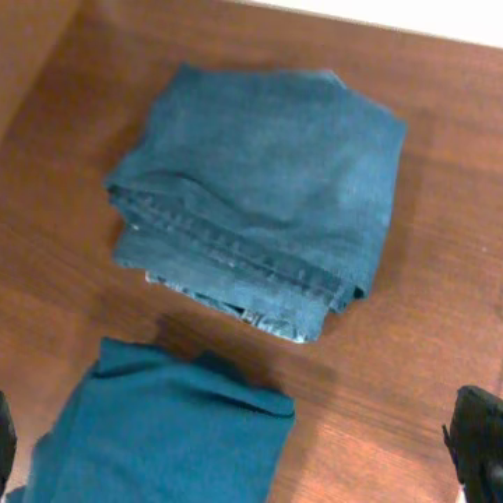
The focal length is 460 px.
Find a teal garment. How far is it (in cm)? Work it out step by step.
Position in the image: (168, 433)
Edges: (57, 421), (294, 421)
Apparent size = 294 - 57 = 237 px
Real size ≈ 20.7 cm
Depth = focal length · real size / apparent size = 460 · 20.7 / 237 = 40.2 cm
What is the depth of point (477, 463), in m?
0.086
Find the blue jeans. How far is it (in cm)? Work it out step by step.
Position in the image: (252, 186)
Edges: (144, 134), (383, 239)
Apparent size = √((383 - 144)² + (239 - 134)²) = 261 px
Real size ≈ 25.0 cm
Depth = focal length · real size / apparent size = 460 · 25.0 / 261 = 44.1 cm
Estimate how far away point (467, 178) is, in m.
0.442
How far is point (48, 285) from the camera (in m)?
0.486
